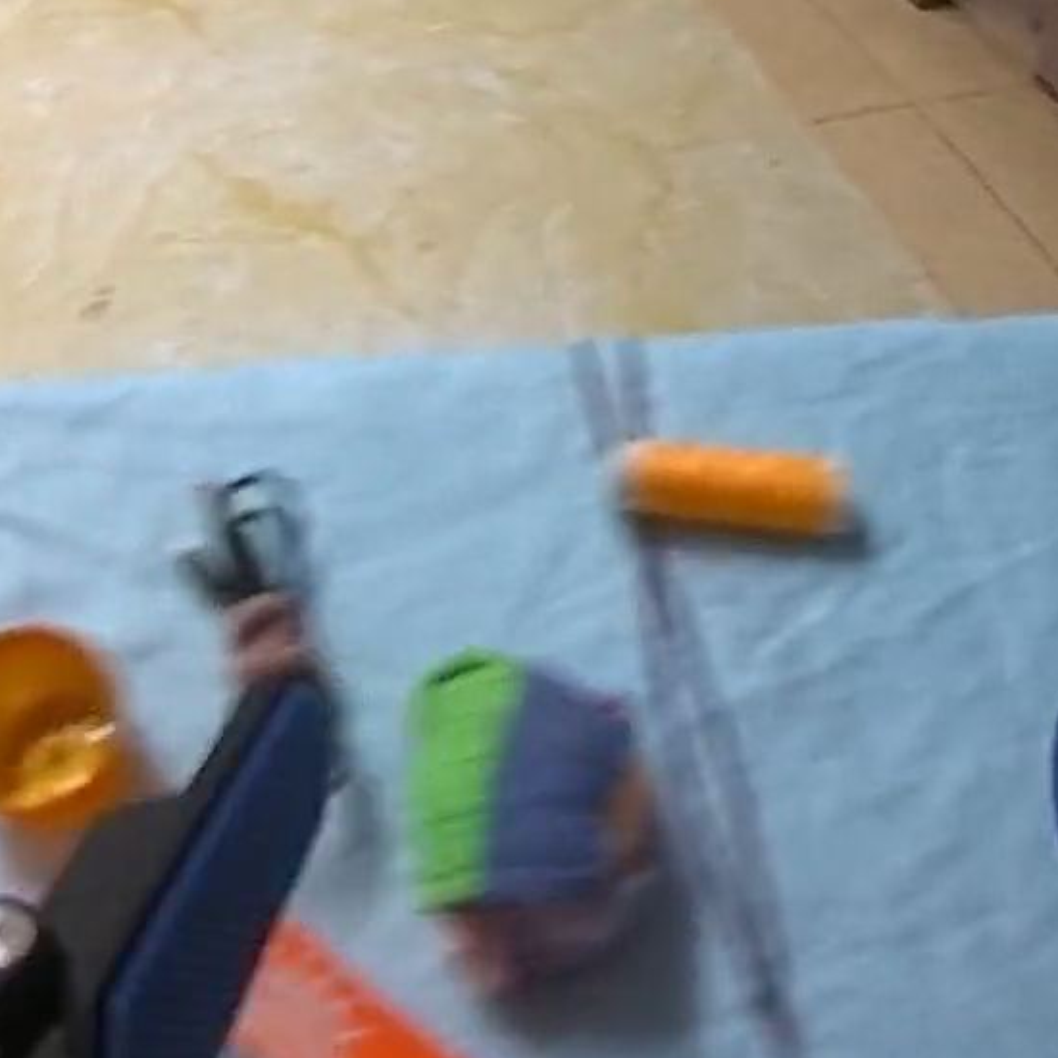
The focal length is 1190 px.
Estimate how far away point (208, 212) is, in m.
1.374
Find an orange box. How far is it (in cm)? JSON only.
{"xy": [364, 1057], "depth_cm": 17.2}
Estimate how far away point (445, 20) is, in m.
1.695
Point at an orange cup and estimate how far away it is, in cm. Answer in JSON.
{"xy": [27, 730], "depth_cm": 21.5}
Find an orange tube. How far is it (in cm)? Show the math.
Location: (739, 493)
Edge pixels: (619, 476), (850, 500)
Size in the image = √((850 − 619)² + (500 − 476)²) = 232 px
Actual size ≈ 5.4 cm
Depth = focal length × actual size / size in the image = 1190 × 5.4 / 232 = 27.7 cm
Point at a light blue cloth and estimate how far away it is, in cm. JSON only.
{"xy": [960, 547], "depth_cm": 28.7}
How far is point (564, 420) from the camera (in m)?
0.292
